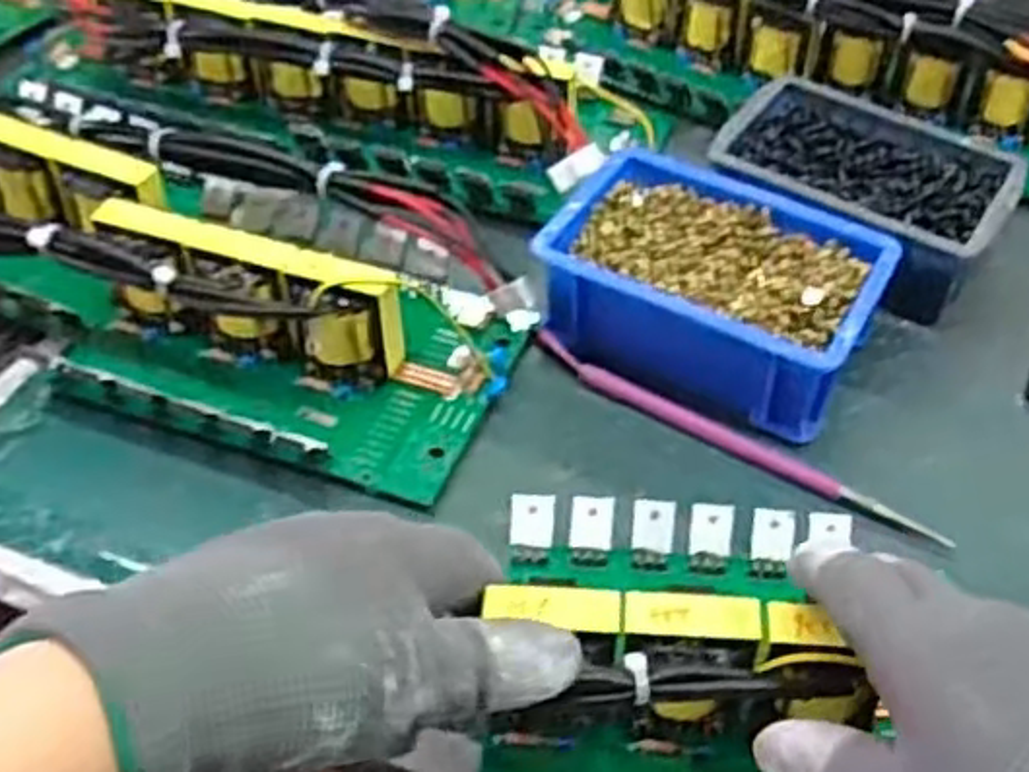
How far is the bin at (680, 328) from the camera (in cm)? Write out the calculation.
Opposite edges: (541, 228), (855, 351)
Physical span parallel to the image plane ≈ 15.6 cm
Apparent span = √((855 − 541)² + (351 − 228)²) = 337 px
Focal length ≈ 1120 px
Distance from the camera = focal length × physical span ÷ apparent span = 1120 × 15.6 ÷ 337 = 51.8 cm
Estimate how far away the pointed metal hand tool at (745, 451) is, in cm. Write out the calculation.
Opposite edges: (537, 337), (949, 549)
Physical span parallel to the image plane ≈ 20.3 cm
Apparent span = √((949 − 537)² + (549 − 337)²) = 463 px
Distance from the camera = focal length × physical span ÷ apparent span = 1120 × 20.3 ÷ 463 = 49.1 cm
